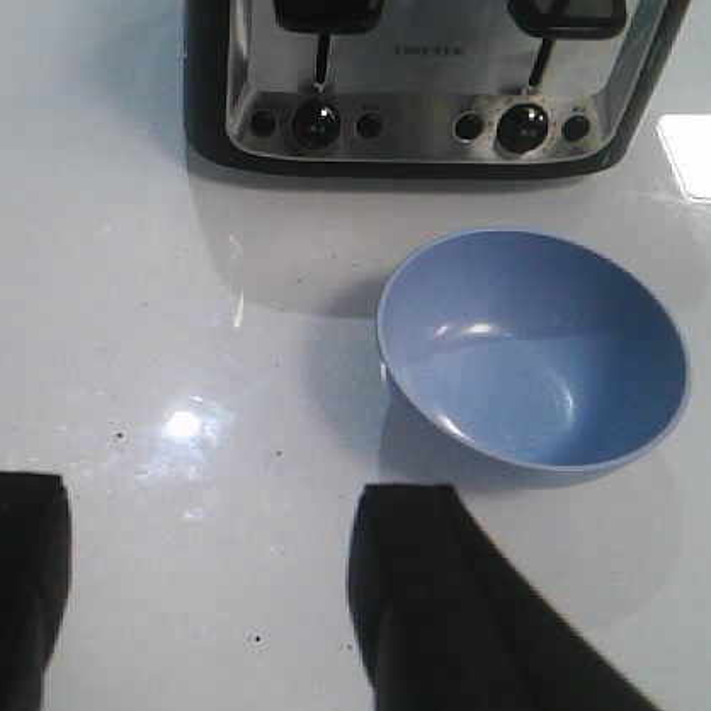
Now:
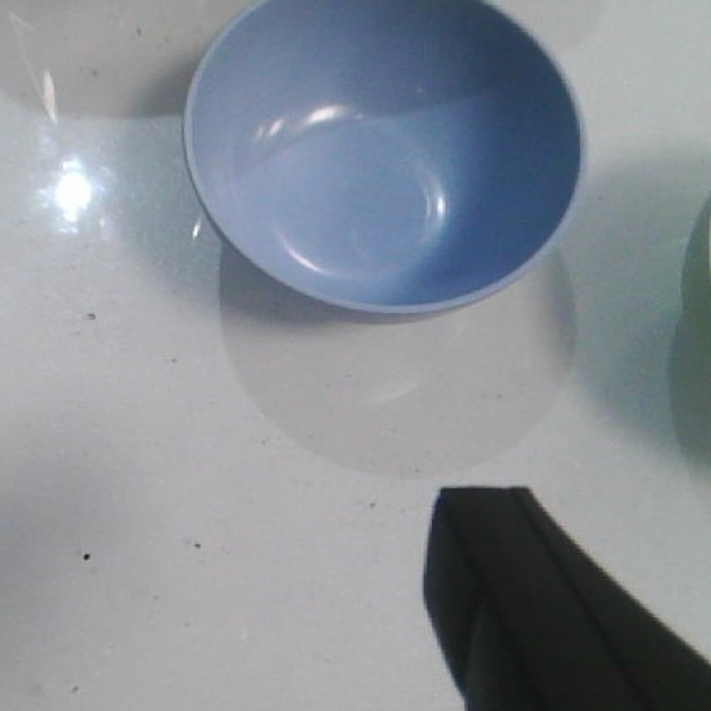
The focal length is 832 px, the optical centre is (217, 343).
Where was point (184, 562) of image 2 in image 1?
[337, 659]
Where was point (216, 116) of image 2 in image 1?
[397, 316]
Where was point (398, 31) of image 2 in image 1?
[541, 276]
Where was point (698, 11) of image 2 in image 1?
out of view
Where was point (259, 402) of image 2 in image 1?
hidden
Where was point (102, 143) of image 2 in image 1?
[299, 330]
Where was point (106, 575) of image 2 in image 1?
[273, 657]
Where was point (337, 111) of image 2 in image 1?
[490, 328]
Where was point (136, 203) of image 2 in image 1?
[321, 376]
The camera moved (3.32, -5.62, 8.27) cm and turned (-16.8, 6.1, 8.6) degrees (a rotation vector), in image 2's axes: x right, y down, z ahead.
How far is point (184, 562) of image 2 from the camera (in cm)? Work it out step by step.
Match in image 1: (337, 659)
Lens distortion: small
With the camera's turn undone = (337, 659) rotated by (16.8, -6.1, -8.6) degrees = (268, 387)
Shift in y = 387 − 562 = -175 px
Pixels from centre = 387 − 343 = 44 px
Depth = (focal length × move down − pixels from centre × move ahead) ÷ shift = (832 × (-5.62) − 44 × 8.27) ÷ (-175) = (-4675.84 − 363.88) ÷ (-175) = -5039.72 ÷ (-175) = 28.8 cm
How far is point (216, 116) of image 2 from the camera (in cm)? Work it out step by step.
Match in image 1: (397, 316)
Lens distortion: small
With the camera's turn undone = (397, 316) rotated by (16.8, -6.1, -8.6) degrees = (288, 44)
Shift in x = 288 − 216 = 72 px
Pixels from centre = 288 − 217 = 71 px
Depth = (focal length × move right − pixels from centre × move ahead) ÷ shift = (832 × 3.32 − 71 × 8.27) ÷ 72 = (2762.24 − 587.17) ÷ 72 = 2175.07 ÷ 72 = 30.2 cm
